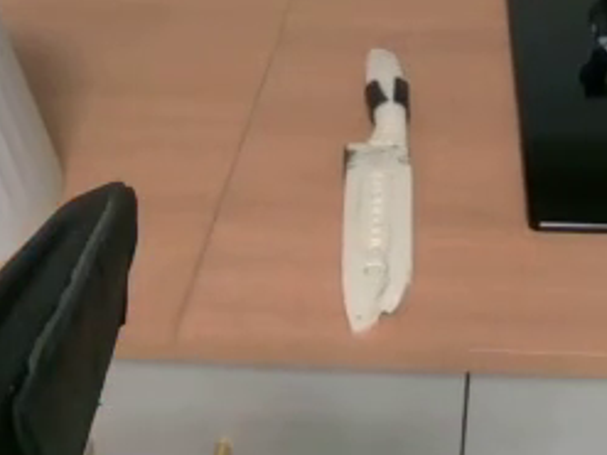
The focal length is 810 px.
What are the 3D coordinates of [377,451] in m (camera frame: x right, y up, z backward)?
(0.043, -0.127, -0.453)

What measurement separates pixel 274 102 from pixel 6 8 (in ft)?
0.938

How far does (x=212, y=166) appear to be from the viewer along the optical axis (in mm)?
512

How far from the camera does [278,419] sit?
436mm

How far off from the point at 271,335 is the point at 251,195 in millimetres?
110

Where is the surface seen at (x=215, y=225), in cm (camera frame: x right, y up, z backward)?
(-4.9, 0.1, -47.0)

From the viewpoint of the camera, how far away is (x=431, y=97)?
1.793 ft

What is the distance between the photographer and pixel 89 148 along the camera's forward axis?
539 millimetres

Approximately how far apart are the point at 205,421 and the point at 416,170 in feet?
0.627

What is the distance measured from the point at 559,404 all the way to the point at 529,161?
15.8 cm

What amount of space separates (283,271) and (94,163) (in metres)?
0.164

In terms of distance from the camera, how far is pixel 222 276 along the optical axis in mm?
439

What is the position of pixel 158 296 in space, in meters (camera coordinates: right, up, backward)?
(-0.075, -0.036, -0.433)

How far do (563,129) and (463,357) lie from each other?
19.6cm

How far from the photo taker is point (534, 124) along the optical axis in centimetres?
50.7

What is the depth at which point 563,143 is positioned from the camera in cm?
49.2

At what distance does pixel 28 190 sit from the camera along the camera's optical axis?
48.0cm

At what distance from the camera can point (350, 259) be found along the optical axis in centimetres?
42.3
